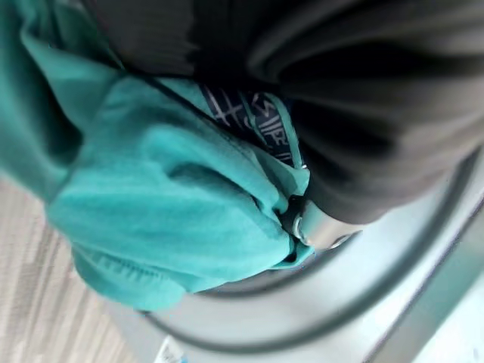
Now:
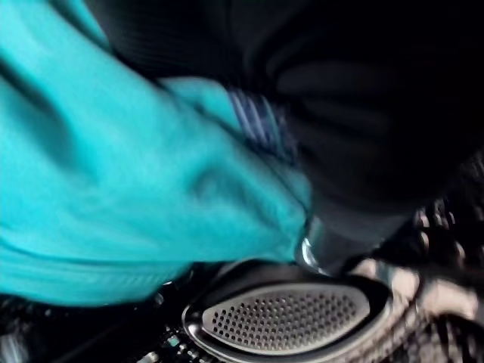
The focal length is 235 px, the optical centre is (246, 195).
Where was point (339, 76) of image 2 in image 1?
on the gripper
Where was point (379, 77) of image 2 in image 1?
on the gripper
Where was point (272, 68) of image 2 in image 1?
on the gripper
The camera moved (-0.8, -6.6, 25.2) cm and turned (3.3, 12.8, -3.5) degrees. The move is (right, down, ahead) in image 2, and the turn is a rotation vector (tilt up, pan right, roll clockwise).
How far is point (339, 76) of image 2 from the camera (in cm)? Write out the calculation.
Same point in image 1: it moves with the camera, so can't triangulate
Depth by eye ≈ 5.0 cm
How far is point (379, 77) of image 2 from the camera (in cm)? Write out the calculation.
Same point in image 1: it moves with the camera, so can't triangulate
Depth by eye ≈ 4.7 cm
